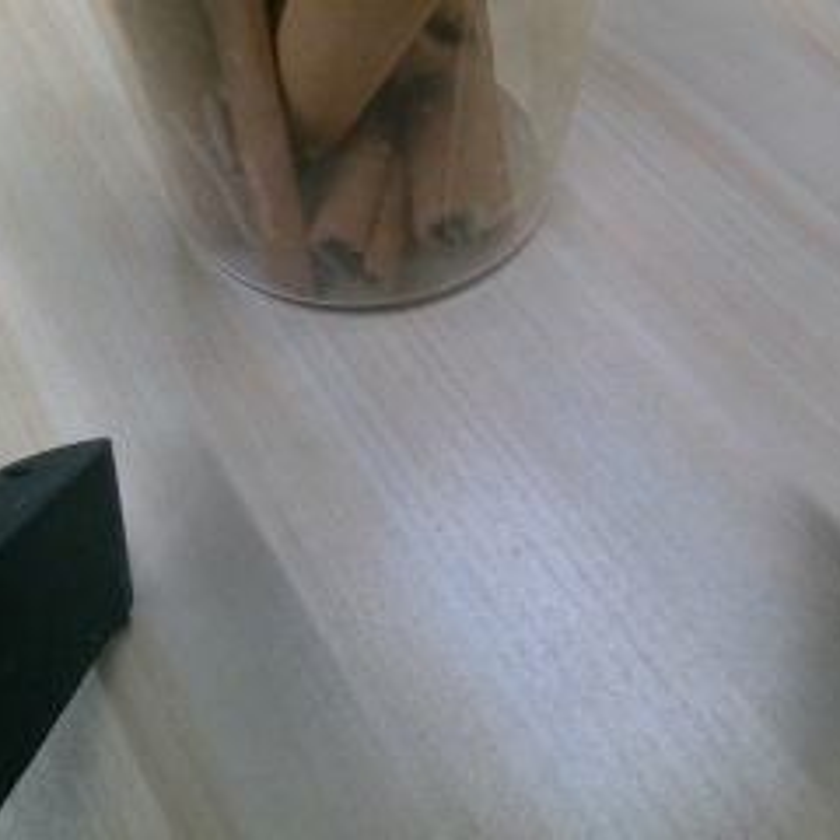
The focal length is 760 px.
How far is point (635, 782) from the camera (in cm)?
8.7
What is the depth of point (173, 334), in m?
0.114
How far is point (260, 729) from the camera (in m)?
0.089
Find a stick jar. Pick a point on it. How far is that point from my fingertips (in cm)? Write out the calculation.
Where the fingertips would meet: at (486, 463), depth ≈ 11.2 cm
Stick jar: at (358, 120), depth ≈ 9.4 cm
Forward = object depth - fingertip depth = 9.4 - 11.2 = -1.8 cm
Right of the fingertips ≈ -1.7 cm
Down from the fingertips ≈ -4.3 cm
Distance = √(forward² + right² + down²) = √((-1.8)² + (-1.7)² + (-4.3)²) = 5.0 cm
